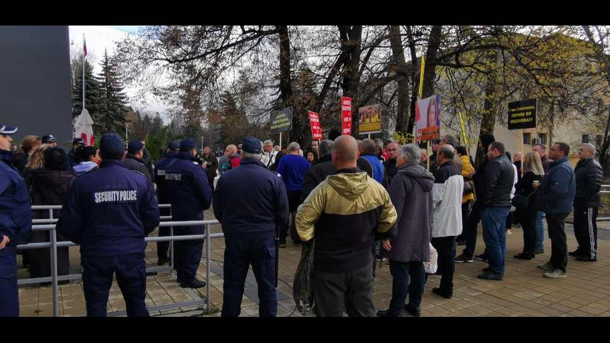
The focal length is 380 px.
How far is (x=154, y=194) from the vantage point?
11.7 ft

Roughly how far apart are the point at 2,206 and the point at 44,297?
2.35 metres

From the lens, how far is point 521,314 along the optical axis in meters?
4.51

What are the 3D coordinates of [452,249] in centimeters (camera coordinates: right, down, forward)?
(191, 102, 494)

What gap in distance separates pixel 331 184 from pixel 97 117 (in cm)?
3557

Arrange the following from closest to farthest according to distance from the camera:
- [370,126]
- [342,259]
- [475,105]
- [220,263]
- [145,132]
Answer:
[342,259] → [220,263] → [370,126] → [475,105] → [145,132]

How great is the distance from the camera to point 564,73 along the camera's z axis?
12609 millimetres

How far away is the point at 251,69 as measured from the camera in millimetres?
16406

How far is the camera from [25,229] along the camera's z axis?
329 cm

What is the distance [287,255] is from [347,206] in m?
4.39

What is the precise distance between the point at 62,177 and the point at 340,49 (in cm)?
1257

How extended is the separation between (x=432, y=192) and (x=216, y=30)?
13.1 m

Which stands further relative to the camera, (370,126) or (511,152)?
(511,152)

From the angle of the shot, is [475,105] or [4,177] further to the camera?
[475,105]

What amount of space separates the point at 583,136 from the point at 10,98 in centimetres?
4574

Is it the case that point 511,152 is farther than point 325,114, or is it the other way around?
point 511,152

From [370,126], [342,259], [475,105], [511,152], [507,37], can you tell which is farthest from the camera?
[511,152]

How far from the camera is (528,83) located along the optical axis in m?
13.0

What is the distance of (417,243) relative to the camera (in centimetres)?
420

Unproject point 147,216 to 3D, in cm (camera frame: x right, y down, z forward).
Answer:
(-141, 41, 342)

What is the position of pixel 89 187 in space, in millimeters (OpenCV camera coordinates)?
(-1777, 128, 3145)

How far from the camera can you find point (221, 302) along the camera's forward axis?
4.72 meters

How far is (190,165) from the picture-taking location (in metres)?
5.27
